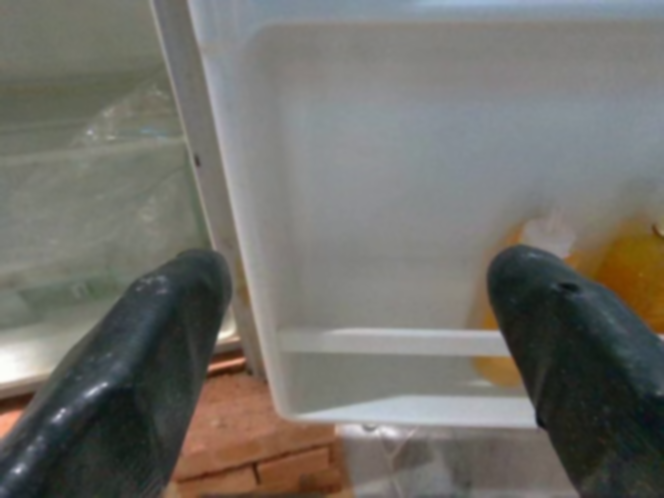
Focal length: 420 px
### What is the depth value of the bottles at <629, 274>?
Approx. 33.0 cm.

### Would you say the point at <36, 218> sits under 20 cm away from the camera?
No.

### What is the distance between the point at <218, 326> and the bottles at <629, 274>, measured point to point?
Approx. 35.0 cm.

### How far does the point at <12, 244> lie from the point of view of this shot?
Approx. 46.9 cm.

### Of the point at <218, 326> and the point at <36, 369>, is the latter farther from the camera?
Yes.

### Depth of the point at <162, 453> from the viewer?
Approx. 6.8 cm.

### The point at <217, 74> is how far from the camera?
Approx. 19.5 cm.

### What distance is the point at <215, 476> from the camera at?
Approx. 51.1 cm.

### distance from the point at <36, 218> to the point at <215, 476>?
Approx. 36.5 cm.

